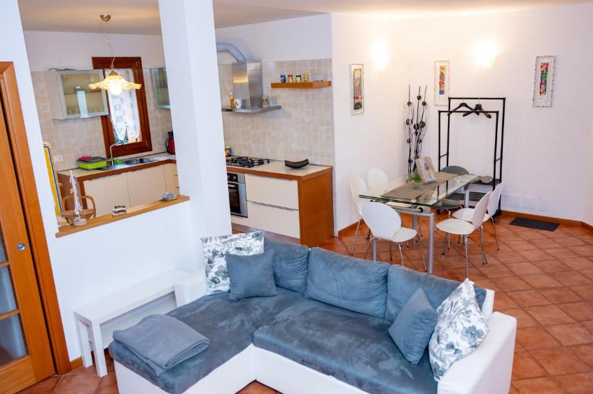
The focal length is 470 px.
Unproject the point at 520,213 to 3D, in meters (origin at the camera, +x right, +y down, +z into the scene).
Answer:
(3.09, 0.22, 6.42)

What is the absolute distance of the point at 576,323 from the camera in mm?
3787

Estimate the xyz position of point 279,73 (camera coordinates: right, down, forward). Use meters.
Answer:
(-0.21, -1.59, 6.08)

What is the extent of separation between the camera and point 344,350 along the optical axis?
2868 millimetres

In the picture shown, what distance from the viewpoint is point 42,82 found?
19.5 ft

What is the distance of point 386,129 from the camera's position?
21.9 ft

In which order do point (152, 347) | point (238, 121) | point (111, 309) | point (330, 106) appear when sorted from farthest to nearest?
point (238, 121) → point (330, 106) → point (111, 309) → point (152, 347)

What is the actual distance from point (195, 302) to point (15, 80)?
193 cm

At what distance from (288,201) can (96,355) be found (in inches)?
110

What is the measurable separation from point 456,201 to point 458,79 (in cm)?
205

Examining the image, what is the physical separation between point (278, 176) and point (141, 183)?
207 centimetres

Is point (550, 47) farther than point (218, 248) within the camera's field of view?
Yes

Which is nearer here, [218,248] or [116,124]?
[218,248]

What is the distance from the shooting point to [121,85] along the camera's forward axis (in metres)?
4.93

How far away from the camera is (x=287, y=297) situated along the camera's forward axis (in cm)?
362

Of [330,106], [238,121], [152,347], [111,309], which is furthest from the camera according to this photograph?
[238,121]

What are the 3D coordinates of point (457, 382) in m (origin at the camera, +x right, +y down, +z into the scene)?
(0.81, 0.93, 2.36)

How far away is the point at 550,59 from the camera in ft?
18.9

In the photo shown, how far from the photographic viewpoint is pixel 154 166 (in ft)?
21.9

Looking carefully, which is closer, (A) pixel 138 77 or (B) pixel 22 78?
(B) pixel 22 78

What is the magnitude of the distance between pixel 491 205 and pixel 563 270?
0.96 m

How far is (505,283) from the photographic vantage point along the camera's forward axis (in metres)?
4.56

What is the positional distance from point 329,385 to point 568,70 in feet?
16.4
